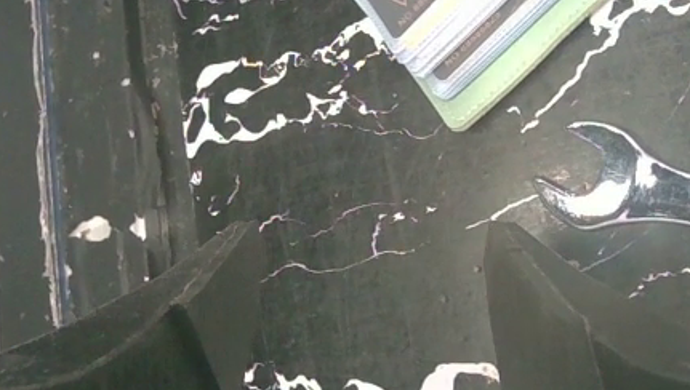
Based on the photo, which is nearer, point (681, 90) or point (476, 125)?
point (681, 90)

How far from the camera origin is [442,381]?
247 millimetres

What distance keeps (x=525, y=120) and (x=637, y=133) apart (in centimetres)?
3.7

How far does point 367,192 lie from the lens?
26.7cm

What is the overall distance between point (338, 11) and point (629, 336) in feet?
0.728

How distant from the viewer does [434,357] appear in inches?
9.82

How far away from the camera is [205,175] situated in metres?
0.316

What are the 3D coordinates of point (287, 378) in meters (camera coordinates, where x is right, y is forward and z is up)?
(-0.023, 0.285, -0.073)

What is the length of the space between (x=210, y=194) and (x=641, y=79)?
187 millimetres

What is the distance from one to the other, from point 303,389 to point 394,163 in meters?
0.097

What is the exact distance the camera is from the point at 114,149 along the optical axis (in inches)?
13.98

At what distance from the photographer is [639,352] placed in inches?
2.90

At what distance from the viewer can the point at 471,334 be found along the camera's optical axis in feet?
0.792

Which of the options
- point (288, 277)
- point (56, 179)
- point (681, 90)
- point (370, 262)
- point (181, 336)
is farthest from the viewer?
point (56, 179)

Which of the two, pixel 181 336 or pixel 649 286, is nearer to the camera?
pixel 181 336

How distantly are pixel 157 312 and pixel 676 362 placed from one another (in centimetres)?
6.5

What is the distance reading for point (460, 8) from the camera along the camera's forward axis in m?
0.220

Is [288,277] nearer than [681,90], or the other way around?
[681,90]

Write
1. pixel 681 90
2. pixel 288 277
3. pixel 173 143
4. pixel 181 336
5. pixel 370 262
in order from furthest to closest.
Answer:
pixel 173 143
pixel 288 277
pixel 370 262
pixel 681 90
pixel 181 336

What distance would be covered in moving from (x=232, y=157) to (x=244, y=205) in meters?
0.022

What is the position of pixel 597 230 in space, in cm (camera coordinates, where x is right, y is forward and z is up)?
(8.1, 21.8, -1.1)

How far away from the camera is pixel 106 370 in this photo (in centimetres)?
7.9

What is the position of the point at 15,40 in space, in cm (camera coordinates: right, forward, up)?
(-19.0, 40.3, 8.9)
